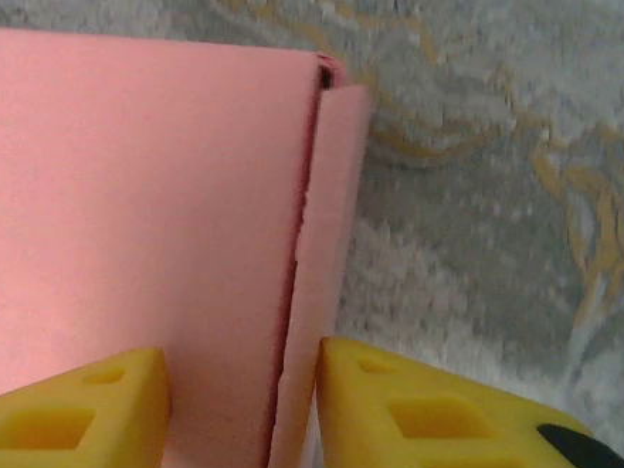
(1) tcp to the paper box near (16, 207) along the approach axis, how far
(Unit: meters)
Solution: 0.021
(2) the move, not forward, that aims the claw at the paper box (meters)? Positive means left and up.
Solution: (0.042, 0.019)
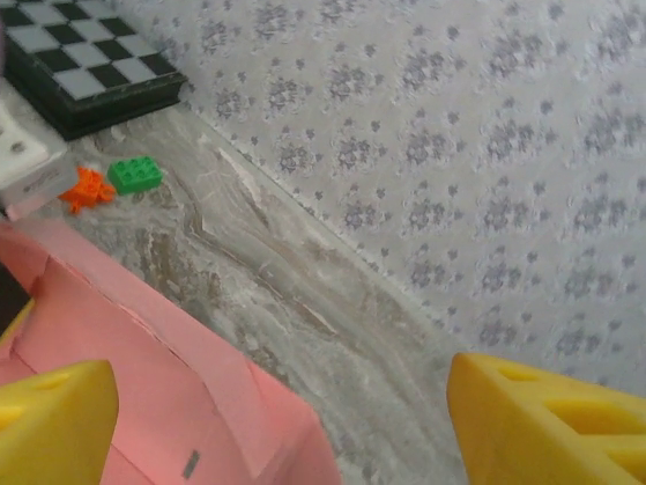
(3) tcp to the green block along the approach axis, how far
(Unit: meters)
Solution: 0.381
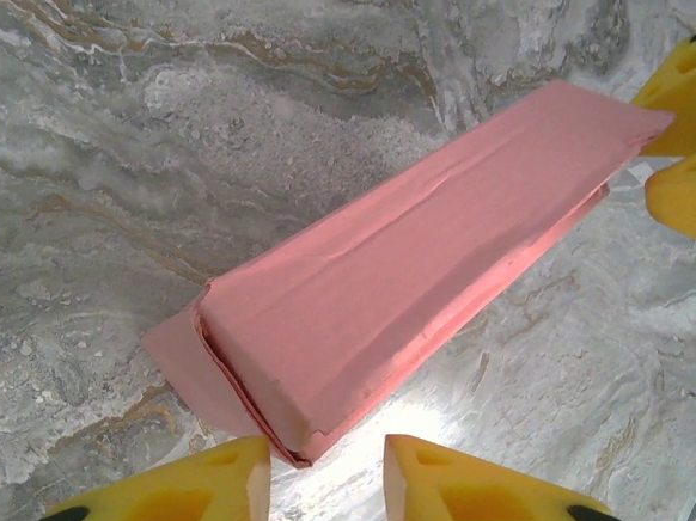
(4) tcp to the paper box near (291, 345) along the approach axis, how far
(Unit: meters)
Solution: 0.012
